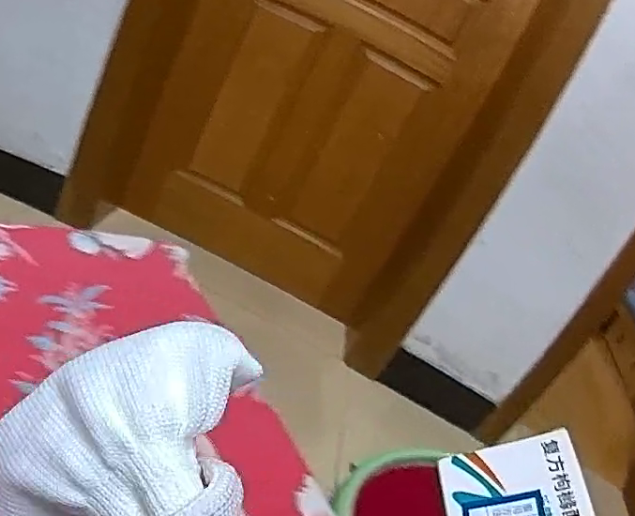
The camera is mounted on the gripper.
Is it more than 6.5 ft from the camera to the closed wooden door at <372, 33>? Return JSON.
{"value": false}
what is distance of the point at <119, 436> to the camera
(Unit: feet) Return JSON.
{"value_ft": 0.3}
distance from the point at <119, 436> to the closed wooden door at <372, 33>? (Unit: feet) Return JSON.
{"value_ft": 5.0}
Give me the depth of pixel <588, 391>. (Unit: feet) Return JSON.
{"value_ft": 8.5}
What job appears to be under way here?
Possibly handling a small printed box, though it isn't clear.
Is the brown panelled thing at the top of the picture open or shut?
It looks shut.
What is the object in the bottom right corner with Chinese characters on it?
It is a white box with Chinese writing and orange and teal stripes, probably a medicine package.
